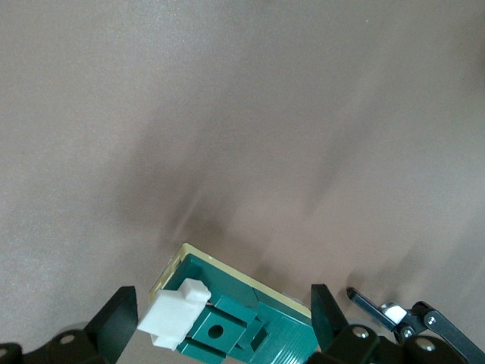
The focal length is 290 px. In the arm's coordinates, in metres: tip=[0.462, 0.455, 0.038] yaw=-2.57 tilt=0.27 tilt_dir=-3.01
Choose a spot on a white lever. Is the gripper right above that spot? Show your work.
White lever: at (174, 318)
Where the gripper would land: (225, 290)
Error right in the picture ~ -0.028 m
Error up in the picture ~ -0.007 m
Picture right, in the arm's axes = (cos(yaw), sin(yaw)) = (cos(-2.57), sin(-2.57)) = (-0.841, -0.541)
Picture up, in the arm's axes = (-sin(yaw), cos(yaw)) = (0.541, -0.841)
Move = error right * picture right + error up * picture up = -0.028 * (-0.841, -0.541) + (-0.007) * (0.541, -0.841) = (0.020, 0.021) m
Goal = tip + move = (0.462, 0.455) + (0.020, 0.021) = (0.482, 0.476) m
Distance to move = sqrt(0.020**2 + 0.021**2) = 0.029 m
Lined up (within 0.02 m)? 0.029 >= 0.02, so no
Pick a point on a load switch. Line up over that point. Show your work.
Load switch: at (228, 321)
Where the gripper would land: (225, 290)
Error right in the picture ~ 0.000 m
Error up in the picture ~ -0.017 m
Picture right, in the arm's axes = (cos(yaw), sin(yaw)) = (cos(-2.57), sin(-2.57)) = (-0.841, -0.541)
Picture up, in the arm's axes = (-sin(yaw), cos(yaw)) = (0.541, -0.841)
Move = error right * picture right + error up * picture up = 0.000 * (-0.841, -0.541) + (-0.017) * (0.541, -0.841) = (-0.009, 0.014) m
Goal = tip + move = (0.462, 0.455) + (-0.009, 0.014) = (0.453, 0.469) m
Distance to move = sqrt((-0.009)**2 + 0.014**2) = 0.017 m
Already lined up (within 0.02 m)? 0.017 < 0.02, so yes
